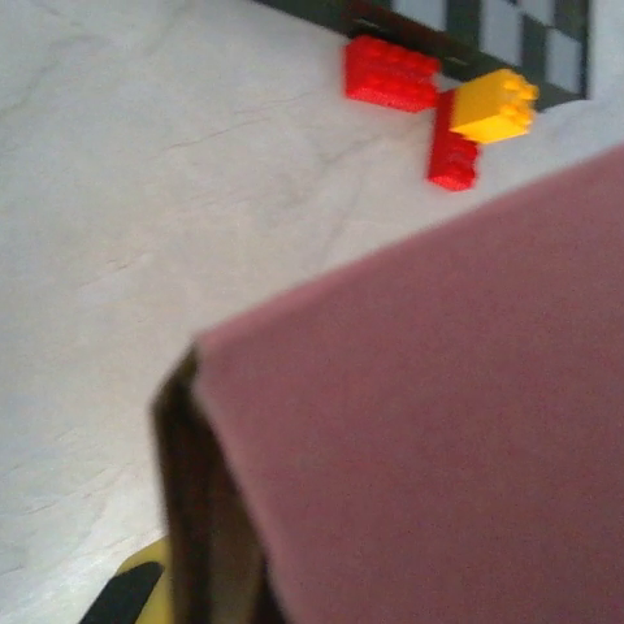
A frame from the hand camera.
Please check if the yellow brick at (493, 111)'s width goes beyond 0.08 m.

no

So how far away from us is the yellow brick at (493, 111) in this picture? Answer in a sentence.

The camera sees the yellow brick at (493, 111) at a depth of 32.3 cm.

